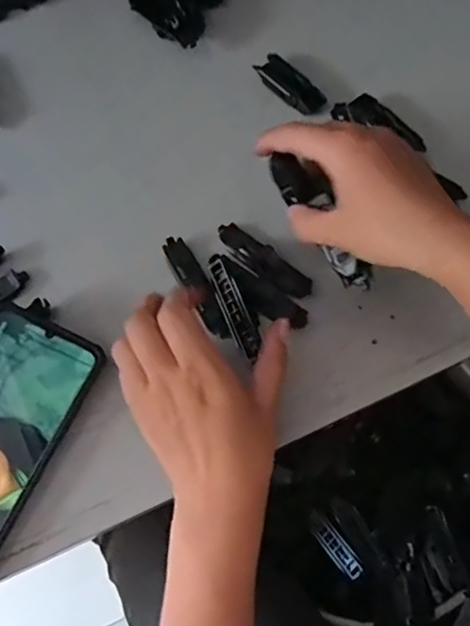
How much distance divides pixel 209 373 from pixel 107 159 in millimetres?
232

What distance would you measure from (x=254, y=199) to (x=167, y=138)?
0.316ft

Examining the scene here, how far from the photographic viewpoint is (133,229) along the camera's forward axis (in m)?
0.426

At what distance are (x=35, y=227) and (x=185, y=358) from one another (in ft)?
0.642

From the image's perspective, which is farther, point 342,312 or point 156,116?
point 156,116

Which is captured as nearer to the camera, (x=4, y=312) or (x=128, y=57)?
(x=4, y=312)

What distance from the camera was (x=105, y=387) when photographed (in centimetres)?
37.4

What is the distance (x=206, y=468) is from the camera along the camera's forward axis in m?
0.304

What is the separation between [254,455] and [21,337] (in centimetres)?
17.3

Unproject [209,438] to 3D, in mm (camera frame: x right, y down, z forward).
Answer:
(-14, 69, 304)

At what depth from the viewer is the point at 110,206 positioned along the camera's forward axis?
1.429 feet

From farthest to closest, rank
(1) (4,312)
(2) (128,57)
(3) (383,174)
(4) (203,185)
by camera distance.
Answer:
1. (2) (128,57)
2. (4) (203,185)
3. (1) (4,312)
4. (3) (383,174)

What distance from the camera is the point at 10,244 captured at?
0.420 meters

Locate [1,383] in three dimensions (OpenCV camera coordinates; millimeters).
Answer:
(-150, 45, 358)

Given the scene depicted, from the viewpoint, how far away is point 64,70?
47.4 cm

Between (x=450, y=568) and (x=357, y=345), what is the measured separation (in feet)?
0.816

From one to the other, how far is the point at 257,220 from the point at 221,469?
18.9 cm

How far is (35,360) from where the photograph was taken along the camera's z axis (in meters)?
0.365

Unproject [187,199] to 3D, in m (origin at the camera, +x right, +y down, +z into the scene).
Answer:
(-0.036, -0.086, 0.427)

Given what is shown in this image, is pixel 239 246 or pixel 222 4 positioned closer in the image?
pixel 239 246

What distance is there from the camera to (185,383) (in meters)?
0.308

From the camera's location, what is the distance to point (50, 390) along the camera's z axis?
0.360 metres

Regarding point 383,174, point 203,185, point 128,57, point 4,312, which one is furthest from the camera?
point 128,57
